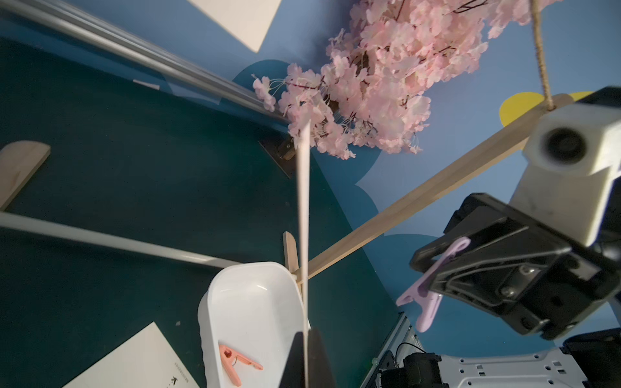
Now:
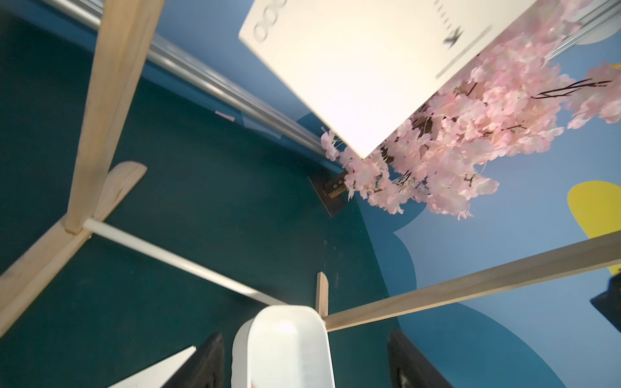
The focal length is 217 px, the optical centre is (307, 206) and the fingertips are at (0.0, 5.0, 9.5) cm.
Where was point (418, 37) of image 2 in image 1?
out of view
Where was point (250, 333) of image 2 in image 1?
[208, 297]
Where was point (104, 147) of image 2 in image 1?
out of view
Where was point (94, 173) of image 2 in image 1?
out of view
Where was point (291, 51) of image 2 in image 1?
out of view
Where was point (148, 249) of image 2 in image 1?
[73, 234]
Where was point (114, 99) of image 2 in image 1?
out of view
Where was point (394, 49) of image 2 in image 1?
out of view
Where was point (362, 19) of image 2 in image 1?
out of view
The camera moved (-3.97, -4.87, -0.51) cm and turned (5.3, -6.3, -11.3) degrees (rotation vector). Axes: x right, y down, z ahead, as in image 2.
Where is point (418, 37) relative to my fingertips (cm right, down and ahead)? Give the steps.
Match in image 1: out of view, so can't triangulate
Depth ≈ 11.2 cm
Right of the camera ≈ 5.8 cm
Down from the camera ≈ -8.1 cm
From the fingertips = (right, down, depth) − fingertips = (5.8, -8.1, 11.2) − (0.0, 5.0, 9.5) = (5.8, -13.1, 1.7) cm
Between the fingers? no
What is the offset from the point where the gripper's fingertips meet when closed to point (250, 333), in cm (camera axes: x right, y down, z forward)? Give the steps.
Match in image 1: (208, 297)
Lens distortion: small
With the camera's turn undone = (208, 297) rotated by (-5.3, 6.3, 11.3) degrees = (215, 297)
Parallax in y = 297 − 333 = -36 px
Pixels from centre = 297 − 206 = 91 px
Depth = (focal length × move down − pixels from centre × move ahead) ÷ parallax = (217 × (-4.87) − 91 × (-0.51)) ÷ (-36) = (-1056.79 − (-46.41)) ÷ (-36) = -1010.38 ÷ (-36) = 28.1 cm
Right of the camera ≈ -7.4 cm
Down from the camera ≈ 15.4 cm
From the fingertips = (right, down, depth) − fingertips = (-7.4, 15.4, 28.1) − (0.0, 5.0, 9.5) = (-7.4, 10.4, 18.6) cm
Between the fingers? no
